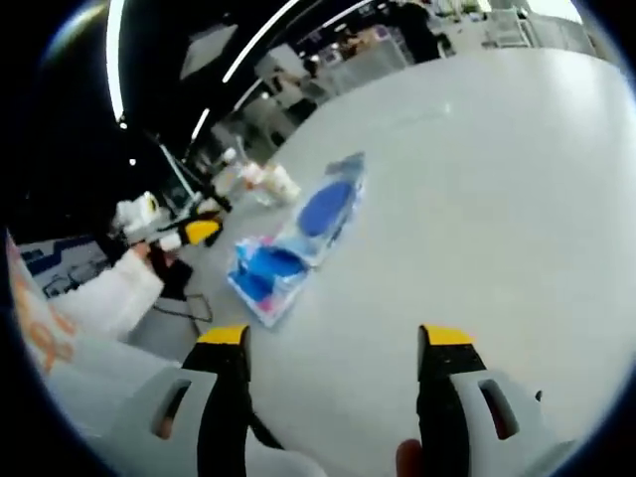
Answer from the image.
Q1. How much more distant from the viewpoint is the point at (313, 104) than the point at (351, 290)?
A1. About 103.1 inches.

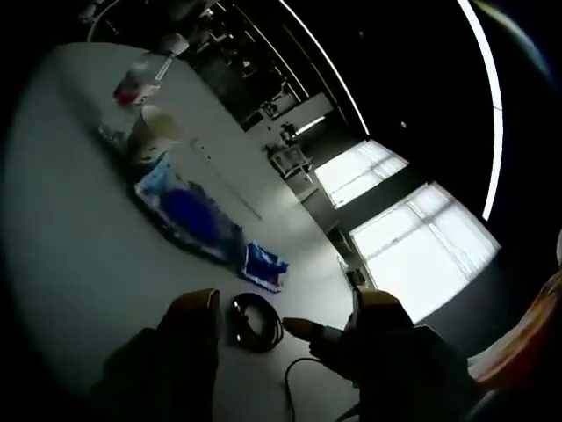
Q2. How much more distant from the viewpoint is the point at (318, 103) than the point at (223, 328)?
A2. About 189.1 inches.

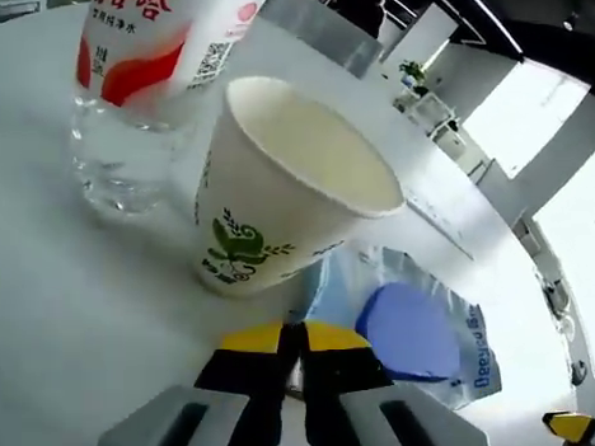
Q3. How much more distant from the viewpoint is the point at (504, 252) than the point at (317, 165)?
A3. About 17.9 inches.

